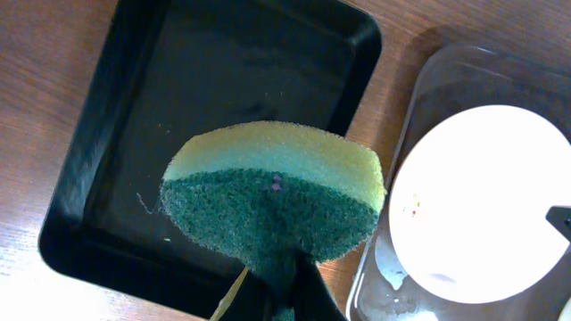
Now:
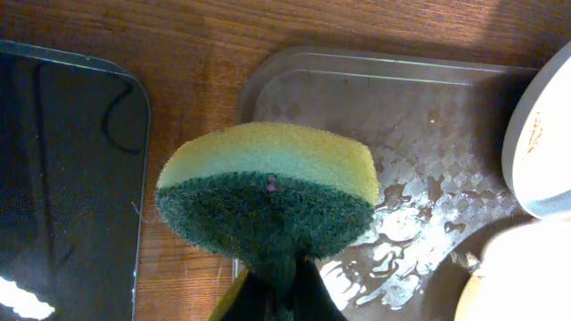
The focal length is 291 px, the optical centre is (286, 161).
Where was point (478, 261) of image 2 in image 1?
out of view
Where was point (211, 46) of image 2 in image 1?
[404, 32]
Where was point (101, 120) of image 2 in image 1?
[317, 66]
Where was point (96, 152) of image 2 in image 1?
[305, 88]
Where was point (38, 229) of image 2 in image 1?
hidden
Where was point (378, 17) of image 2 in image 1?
[528, 37]
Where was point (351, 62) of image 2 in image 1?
[503, 65]
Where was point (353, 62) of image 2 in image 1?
[504, 66]
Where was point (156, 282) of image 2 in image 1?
hidden
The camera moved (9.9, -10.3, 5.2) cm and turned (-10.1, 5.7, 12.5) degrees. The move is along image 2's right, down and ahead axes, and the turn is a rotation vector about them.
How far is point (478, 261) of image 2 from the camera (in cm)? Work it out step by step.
Match in image 1: out of view, so can't triangulate
Estimated depth ≈ 29.9 cm
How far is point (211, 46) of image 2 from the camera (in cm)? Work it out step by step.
Match in image 1: (404, 32)
Lens distortion: small
Corrected for the turn = (404, 32) rotated by (10.1, -5.7, -12.5) degrees = (344, -52)
Disparity in x = 344 - 211 = 133 px
Pixels from centre = 344 - 286 = 58 px
Depth = (focal length · move right - pixels from centre · move ahead) / disparity = (291 · 9.9 - 58 · 5.2) / 133 = (2880.9 - 301.6) / 133 = 2579.3 / 133 = 19.4 cm
